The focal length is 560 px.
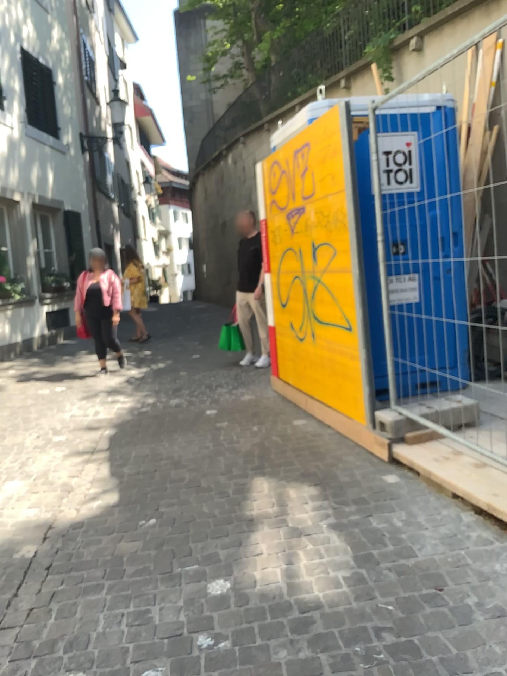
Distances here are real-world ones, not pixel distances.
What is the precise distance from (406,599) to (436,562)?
279 millimetres

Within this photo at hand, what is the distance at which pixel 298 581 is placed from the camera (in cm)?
226

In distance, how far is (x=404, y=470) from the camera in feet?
10.6

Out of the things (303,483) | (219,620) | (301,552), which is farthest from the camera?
(303,483)

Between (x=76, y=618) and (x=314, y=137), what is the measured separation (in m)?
3.16

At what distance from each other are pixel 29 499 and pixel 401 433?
2.28 meters

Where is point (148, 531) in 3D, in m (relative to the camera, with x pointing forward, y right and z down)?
(2.81, -0.53, 0.97)

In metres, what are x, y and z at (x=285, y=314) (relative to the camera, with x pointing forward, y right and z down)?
(4.91, 0.27, -0.19)

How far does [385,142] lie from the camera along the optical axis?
13.8 feet

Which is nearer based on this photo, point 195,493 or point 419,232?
point 195,493

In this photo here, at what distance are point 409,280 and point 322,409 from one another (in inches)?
47.3

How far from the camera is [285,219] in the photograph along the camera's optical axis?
462 cm

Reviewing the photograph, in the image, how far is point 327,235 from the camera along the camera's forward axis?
12.7ft

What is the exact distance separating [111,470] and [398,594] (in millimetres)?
2209

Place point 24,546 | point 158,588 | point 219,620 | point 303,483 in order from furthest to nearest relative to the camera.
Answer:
point 303,483, point 24,546, point 158,588, point 219,620

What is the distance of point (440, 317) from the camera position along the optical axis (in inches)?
173

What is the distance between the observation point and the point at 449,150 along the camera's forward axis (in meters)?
4.28

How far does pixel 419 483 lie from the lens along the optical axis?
9.91ft

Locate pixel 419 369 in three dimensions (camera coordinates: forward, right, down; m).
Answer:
(4.45, 1.30, 0.27)

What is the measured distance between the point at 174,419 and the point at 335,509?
7.19ft

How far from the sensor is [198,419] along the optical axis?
4.65 meters

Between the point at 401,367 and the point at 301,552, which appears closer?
the point at 301,552

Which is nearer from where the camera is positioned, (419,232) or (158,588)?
(158,588)
